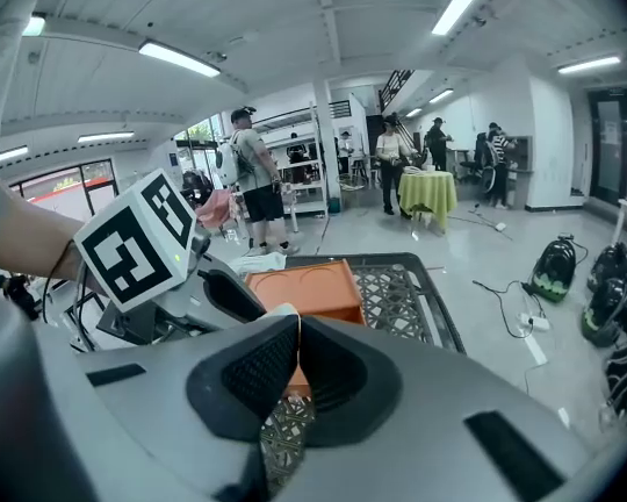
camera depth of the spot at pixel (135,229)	7.1 centimeters.
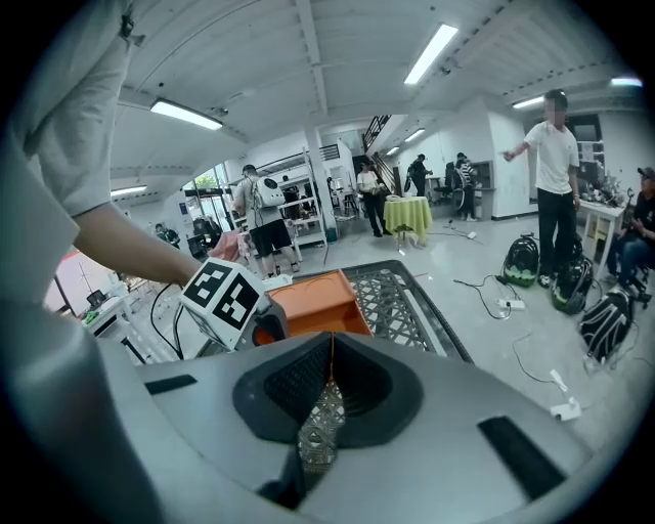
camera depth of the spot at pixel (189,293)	13.4 centimeters.
